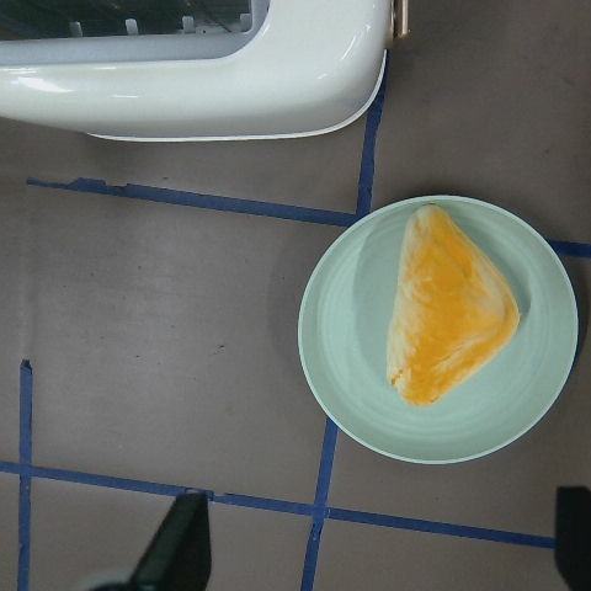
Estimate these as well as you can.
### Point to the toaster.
(187, 85)

